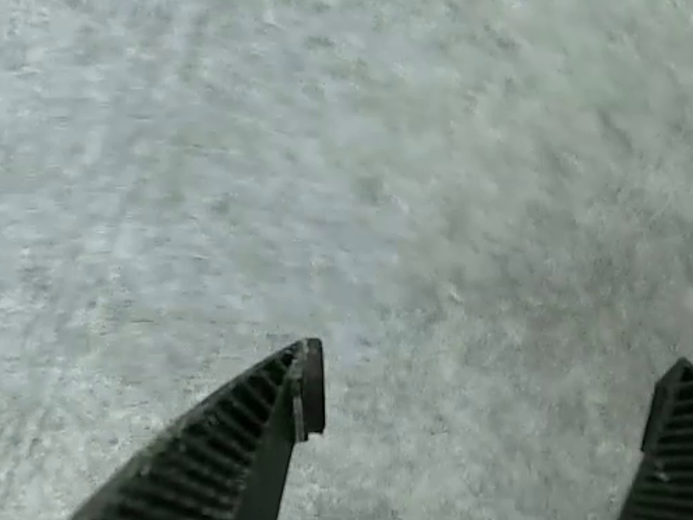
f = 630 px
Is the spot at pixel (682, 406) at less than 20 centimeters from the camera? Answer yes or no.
Yes
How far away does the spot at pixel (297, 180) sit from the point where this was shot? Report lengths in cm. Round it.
Maybe 24 centimeters.
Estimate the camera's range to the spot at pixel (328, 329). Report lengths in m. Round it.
0.24 meters from the camera.
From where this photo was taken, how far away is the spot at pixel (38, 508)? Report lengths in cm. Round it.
The camera is 23 centimeters from the spot at pixel (38, 508).
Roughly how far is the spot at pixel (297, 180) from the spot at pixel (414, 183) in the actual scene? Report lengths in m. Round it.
Somewhere around 0.04 meters.
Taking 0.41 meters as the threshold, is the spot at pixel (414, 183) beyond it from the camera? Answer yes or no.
No
